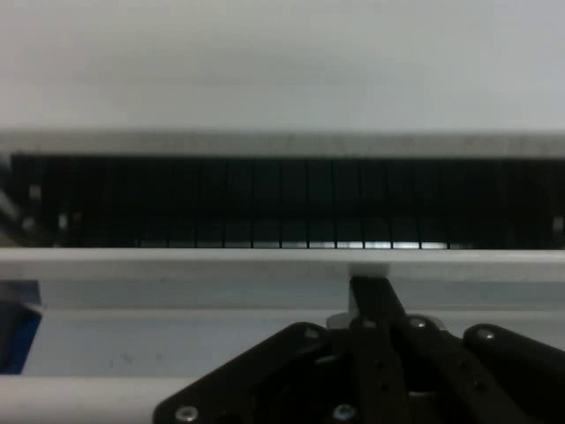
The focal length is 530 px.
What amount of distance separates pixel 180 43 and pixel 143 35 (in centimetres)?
1.4

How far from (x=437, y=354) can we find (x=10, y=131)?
154 millimetres

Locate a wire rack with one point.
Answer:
[264,205]

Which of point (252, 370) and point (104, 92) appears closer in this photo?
point (252, 370)

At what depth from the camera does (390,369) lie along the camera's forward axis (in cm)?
11.0

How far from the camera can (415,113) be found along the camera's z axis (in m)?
0.187

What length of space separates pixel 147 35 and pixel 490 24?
0.419 feet

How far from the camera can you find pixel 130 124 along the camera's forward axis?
18.4 cm

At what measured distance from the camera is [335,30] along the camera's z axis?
201 millimetres

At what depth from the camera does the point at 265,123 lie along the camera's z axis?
0.605 feet

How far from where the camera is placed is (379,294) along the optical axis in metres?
0.157

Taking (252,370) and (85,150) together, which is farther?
(85,150)

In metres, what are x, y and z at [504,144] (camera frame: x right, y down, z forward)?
(0.077, -0.023, 0.188)

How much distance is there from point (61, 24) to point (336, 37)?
102mm

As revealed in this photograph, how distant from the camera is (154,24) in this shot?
7.89 inches

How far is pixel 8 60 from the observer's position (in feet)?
0.634

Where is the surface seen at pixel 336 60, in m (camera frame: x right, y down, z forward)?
(0.020, -0.055, 0.195)

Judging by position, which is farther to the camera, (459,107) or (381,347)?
(459,107)
